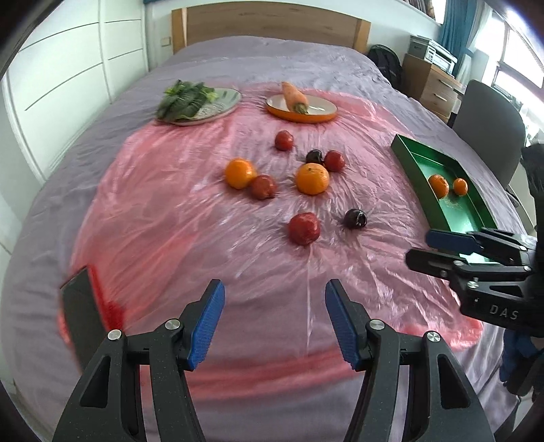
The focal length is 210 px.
If the camera faces along -z, as in OpenGL, which would have the larger z coordinate, the carrot or the red fruit at x=305, y=229?
the red fruit

Subtracting the camera distance of the smaller orange at x=240, y=172 from that of the carrot, is the result negative or positive?
positive

